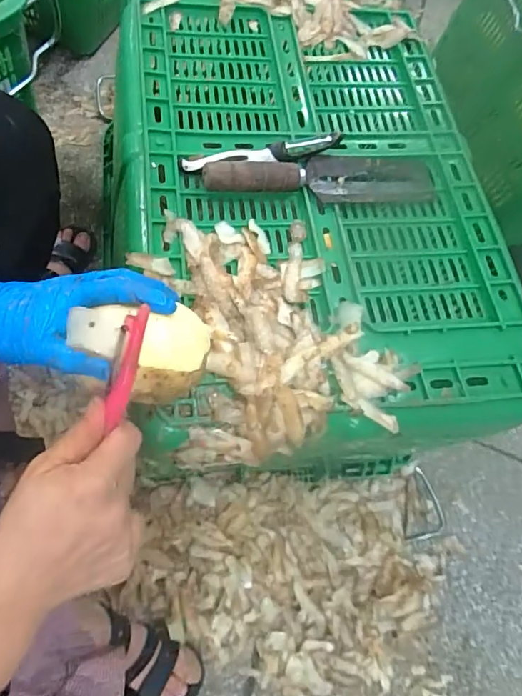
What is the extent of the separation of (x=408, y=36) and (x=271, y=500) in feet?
2.043

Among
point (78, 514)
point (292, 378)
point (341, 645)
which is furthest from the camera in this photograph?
point (341, 645)

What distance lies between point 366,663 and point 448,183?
603 mm

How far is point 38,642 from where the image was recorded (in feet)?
1.614

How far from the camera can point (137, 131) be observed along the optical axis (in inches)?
17.94

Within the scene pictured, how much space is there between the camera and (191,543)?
679 millimetres

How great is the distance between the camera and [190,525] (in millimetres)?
675

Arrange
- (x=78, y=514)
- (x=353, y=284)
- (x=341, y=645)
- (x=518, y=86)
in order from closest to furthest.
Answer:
1. (x=78, y=514)
2. (x=353, y=284)
3. (x=518, y=86)
4. (x=341, y=645)

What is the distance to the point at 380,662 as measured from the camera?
0.734 m

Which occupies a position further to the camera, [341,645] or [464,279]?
[341,645]

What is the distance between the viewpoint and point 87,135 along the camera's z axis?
808 millimetres

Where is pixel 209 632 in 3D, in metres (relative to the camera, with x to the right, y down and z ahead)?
(-0.075, 0.341, 0.686)

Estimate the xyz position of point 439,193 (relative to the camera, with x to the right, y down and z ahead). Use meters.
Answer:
(0.184, -0.169, 0.514)

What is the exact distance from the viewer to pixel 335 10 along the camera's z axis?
1.776 ft

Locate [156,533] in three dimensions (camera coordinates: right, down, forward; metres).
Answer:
(-0.142, 0.227, 0.668)

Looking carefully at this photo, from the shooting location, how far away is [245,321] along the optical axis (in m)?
0.434

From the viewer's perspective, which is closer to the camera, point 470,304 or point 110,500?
point 110,500

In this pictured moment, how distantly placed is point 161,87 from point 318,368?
0.338 m

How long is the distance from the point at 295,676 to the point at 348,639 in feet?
0.266

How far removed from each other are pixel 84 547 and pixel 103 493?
0.032 m

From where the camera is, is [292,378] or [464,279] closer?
[292,378]

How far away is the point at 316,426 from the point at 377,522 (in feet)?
1.312

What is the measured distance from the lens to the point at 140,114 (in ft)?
1.511
